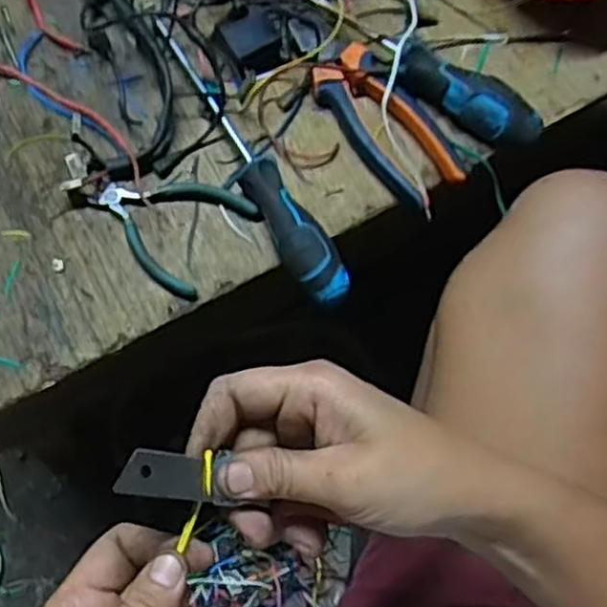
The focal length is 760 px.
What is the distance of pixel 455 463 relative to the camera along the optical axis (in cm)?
31.0

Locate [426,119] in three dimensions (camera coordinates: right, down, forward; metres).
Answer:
(0.084, -0.127, 0.584)

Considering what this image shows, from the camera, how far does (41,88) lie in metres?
0.56

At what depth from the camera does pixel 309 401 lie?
12.27 inches

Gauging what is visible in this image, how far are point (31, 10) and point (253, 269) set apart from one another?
0.27m

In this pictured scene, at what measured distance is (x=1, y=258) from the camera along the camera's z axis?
517 mm

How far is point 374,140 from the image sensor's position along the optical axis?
22.55 inches

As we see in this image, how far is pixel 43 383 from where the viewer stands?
19.32 inches

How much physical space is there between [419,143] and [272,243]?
0.13 m

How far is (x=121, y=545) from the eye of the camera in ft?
1.00

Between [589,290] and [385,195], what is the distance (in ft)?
0.51

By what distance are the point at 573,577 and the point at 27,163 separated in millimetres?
437

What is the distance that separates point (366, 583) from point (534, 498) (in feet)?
0.80

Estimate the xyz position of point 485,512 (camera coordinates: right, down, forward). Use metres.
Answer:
(0.072, 0.085, 0.313)

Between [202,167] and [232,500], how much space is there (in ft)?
1.04

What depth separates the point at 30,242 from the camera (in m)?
0.53

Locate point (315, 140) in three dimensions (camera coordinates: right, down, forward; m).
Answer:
(0.006, -0.116, 0.584)

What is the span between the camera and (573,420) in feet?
1.55
